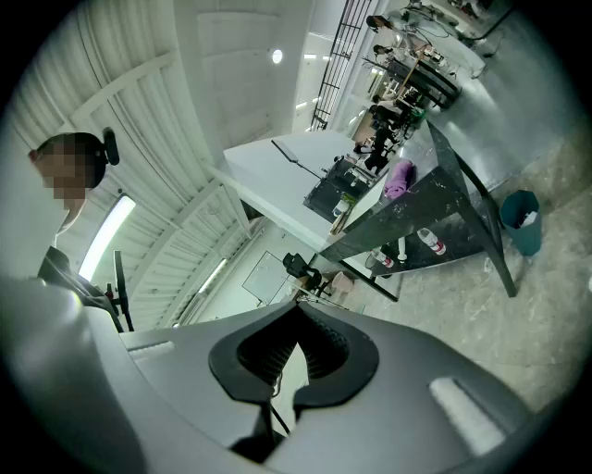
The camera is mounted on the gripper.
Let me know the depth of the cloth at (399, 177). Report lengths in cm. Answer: 33.0 centimetres
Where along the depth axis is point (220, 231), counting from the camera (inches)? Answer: 129.2 inches
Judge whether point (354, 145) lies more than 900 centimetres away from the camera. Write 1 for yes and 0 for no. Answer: 0
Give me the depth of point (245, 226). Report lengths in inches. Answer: 150.0 inches
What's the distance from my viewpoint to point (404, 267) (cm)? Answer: 76.9 centimetres
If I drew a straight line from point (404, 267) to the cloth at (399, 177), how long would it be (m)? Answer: 0.701 metres
